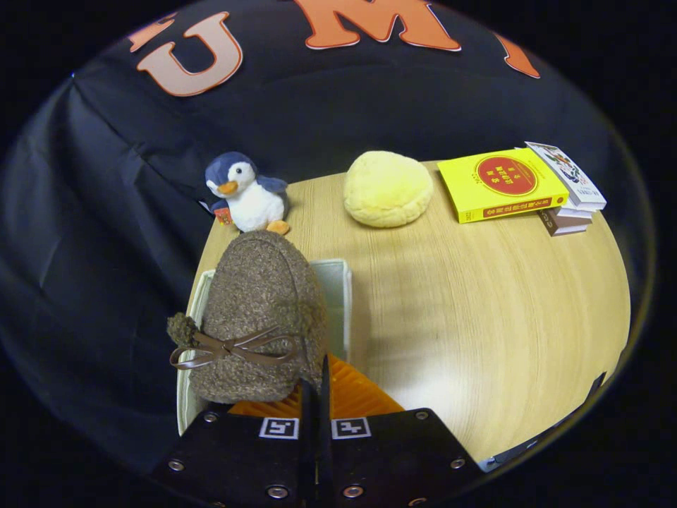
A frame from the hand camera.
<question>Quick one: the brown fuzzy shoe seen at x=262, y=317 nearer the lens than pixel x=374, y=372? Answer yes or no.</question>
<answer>Yes</answer>
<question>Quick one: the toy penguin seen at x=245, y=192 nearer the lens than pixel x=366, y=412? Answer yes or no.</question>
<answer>No</answer>
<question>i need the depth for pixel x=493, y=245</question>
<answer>36.7 cm</answer>
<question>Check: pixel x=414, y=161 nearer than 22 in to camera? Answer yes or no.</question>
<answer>Yes</answer>
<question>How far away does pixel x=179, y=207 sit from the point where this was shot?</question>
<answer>72.5 cm</answer>
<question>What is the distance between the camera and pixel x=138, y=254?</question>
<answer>60.4 cm</answer>
